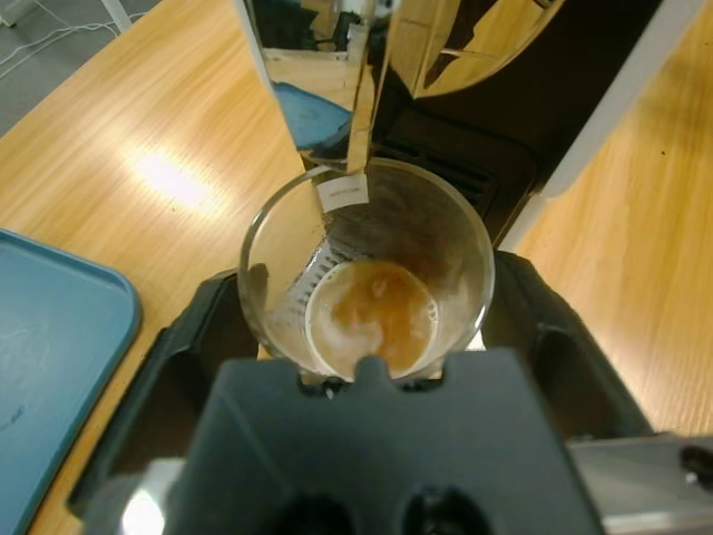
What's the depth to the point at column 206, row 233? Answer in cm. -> 22.8 cm
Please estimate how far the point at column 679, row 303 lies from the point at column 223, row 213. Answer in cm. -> 29.6 cm
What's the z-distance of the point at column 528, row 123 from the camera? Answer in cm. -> 7.8 cm
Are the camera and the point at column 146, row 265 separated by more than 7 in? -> yes
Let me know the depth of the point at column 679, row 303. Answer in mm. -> 194 mm
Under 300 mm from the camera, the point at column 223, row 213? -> yes
